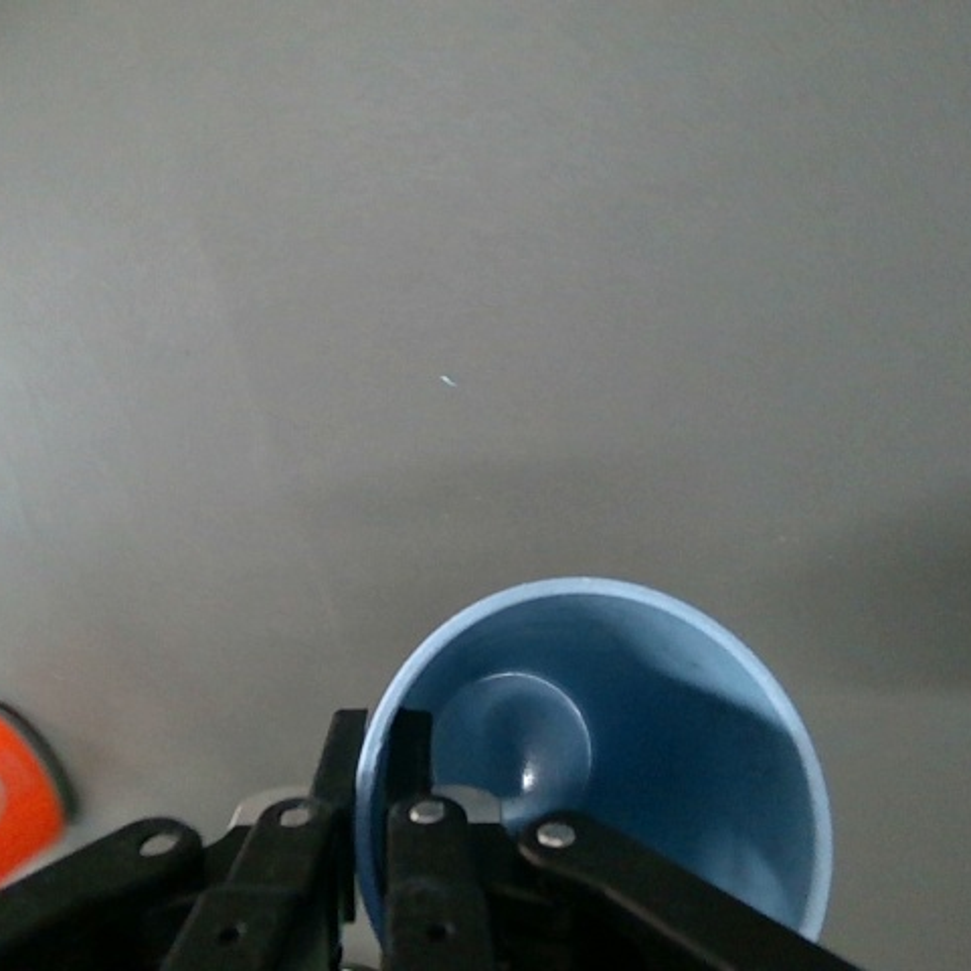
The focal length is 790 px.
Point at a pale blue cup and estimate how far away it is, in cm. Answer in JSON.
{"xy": [630, 749], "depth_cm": 18.8}
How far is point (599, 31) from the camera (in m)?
0.309
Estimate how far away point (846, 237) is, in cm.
29.0
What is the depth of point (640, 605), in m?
0.150
